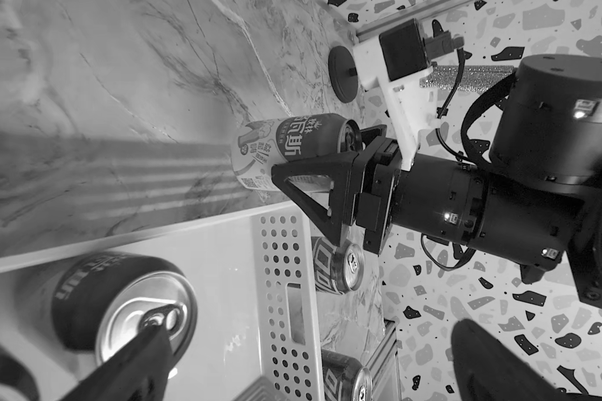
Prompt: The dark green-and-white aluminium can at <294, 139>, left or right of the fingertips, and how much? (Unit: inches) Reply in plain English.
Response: From here, 0.5 inches to the left.

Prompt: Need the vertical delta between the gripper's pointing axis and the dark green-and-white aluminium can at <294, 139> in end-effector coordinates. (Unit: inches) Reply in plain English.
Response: Just 0.1 inches up.

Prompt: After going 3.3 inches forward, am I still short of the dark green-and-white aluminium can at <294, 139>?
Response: Yes.

